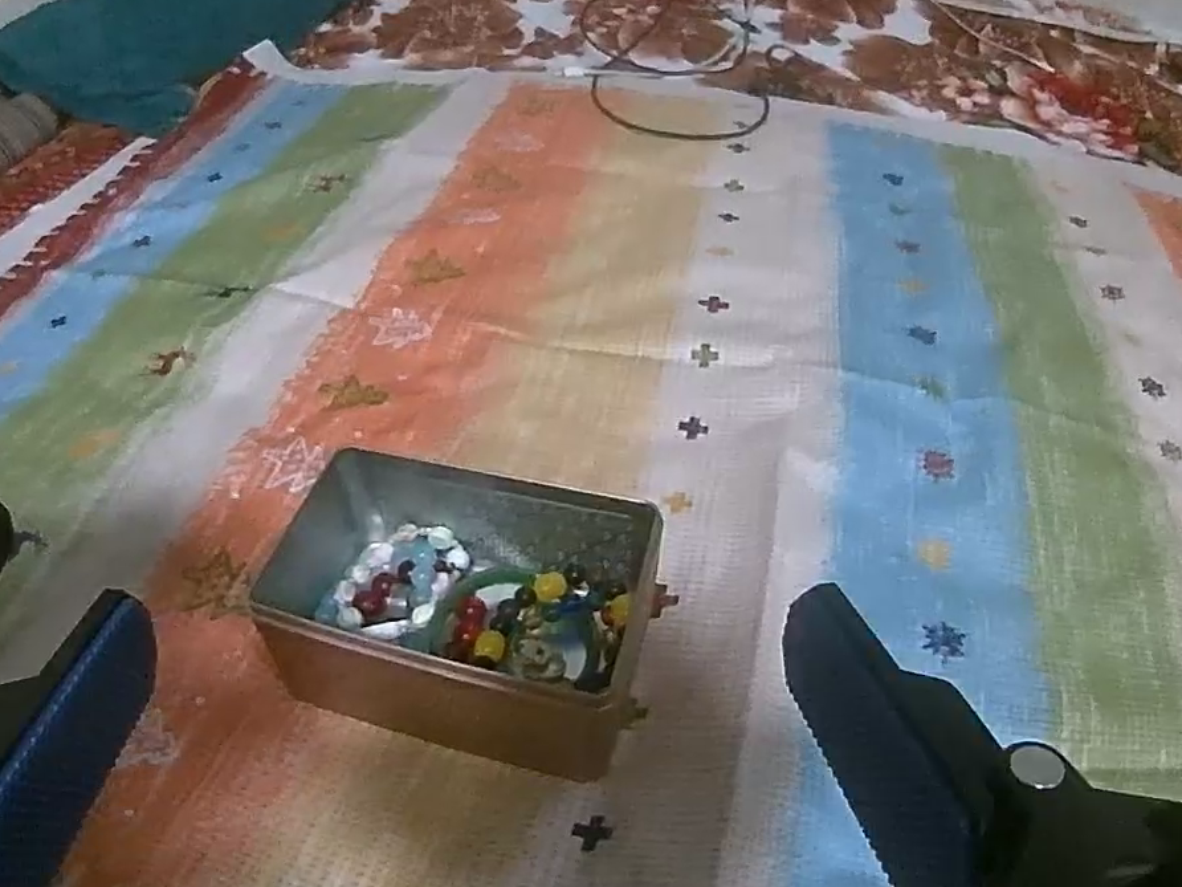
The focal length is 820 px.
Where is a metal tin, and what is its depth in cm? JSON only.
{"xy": [547, 727], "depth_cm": 26.7}
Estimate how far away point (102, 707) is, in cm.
9.0
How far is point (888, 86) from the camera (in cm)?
77.4
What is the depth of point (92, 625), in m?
0.096
